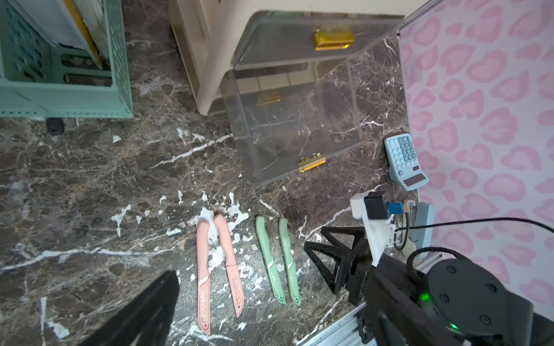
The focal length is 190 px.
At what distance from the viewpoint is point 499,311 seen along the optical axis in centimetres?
17.4

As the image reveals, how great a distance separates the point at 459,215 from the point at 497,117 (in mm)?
281

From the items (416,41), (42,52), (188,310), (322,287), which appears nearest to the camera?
(42,52)

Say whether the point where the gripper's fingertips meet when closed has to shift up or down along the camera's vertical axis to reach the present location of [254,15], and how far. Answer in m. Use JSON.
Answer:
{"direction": "up", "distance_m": 0.151}

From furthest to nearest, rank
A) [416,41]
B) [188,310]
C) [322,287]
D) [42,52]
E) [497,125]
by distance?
1. [416,41]
2. [497,125]
3. [322,287]
4. [188,310]
5. [42,52]

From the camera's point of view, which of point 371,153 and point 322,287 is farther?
point 371,153

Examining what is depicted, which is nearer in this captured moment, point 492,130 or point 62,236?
point 62,236

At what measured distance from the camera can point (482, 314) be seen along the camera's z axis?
0.576 feet

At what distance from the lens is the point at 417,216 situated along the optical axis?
0.545 m

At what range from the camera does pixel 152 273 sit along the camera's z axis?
11.33 inches

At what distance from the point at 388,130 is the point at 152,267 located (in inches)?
24.90

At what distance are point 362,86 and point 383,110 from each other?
97 mm

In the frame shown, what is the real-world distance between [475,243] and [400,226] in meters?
0.245

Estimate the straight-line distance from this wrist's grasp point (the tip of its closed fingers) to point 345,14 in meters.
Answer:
0.203

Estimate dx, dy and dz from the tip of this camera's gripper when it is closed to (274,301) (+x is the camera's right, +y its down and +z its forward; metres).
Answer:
(0.008, 0.183, 0.279)

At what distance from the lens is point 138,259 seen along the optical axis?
0.281 m

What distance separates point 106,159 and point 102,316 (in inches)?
7.82

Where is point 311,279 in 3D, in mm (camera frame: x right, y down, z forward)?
(89, 215, 416)

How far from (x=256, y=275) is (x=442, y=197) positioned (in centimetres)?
67.1

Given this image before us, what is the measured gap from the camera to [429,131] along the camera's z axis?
64.6 cm

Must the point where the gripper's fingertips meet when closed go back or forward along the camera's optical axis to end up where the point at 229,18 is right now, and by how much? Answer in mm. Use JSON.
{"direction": "forward", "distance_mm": 40}

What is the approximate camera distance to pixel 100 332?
0.198 feet

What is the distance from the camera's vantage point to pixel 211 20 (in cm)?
17.6

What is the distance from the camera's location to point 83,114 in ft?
0.830

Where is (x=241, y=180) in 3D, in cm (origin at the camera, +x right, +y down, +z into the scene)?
(-5.2, 1.4, 35.6)

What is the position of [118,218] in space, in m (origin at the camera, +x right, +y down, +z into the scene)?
(-0.214, 0.061, 0.273)

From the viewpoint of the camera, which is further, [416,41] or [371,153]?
[416,41]
